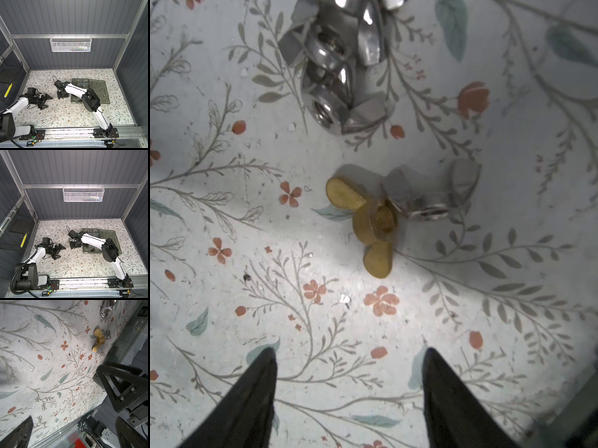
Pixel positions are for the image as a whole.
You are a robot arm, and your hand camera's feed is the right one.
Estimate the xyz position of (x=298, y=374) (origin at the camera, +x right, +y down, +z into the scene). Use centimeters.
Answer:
(-4.6, 8.5, 15.0)

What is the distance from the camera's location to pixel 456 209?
0.371 feet

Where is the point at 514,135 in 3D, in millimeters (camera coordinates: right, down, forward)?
(54, -33, 103)

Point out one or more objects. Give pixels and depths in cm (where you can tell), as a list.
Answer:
- brass-coloured wing nut [375, 225]
- dull silver wing nut [427, 194]: 11.0 cm

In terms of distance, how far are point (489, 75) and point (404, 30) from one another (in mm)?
36

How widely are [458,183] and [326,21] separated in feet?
0.255

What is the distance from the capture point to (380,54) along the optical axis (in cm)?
9.6

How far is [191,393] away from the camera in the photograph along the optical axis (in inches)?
6.61

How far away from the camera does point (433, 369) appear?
0.289 ft

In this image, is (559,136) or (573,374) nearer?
(559,136)

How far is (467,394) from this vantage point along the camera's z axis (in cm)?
7.6

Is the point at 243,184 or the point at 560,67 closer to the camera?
the point at 560,67

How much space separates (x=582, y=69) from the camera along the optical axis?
0.096 m

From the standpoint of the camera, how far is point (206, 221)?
0.428ft

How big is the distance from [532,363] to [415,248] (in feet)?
0.247

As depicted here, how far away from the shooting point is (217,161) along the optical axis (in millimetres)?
121

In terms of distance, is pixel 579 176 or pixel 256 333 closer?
pixel 579 176

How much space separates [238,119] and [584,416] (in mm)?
194
